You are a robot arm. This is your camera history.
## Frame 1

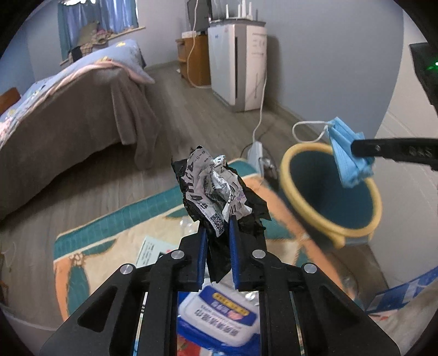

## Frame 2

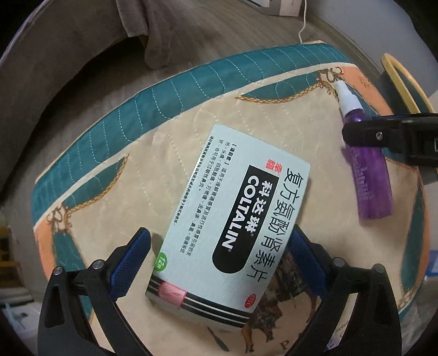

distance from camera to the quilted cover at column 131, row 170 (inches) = 4.8
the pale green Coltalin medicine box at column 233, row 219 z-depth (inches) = 3.7
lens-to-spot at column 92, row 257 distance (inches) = 4.4
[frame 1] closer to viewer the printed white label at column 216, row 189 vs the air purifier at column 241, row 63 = printed white label
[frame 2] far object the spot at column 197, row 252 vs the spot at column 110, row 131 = spot at column 110, row 131
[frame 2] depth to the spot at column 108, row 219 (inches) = 4.6
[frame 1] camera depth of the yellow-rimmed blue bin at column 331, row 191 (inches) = 16.3
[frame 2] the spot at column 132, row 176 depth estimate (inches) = 4.7
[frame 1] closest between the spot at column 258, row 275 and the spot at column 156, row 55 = spot at column 258, row 275
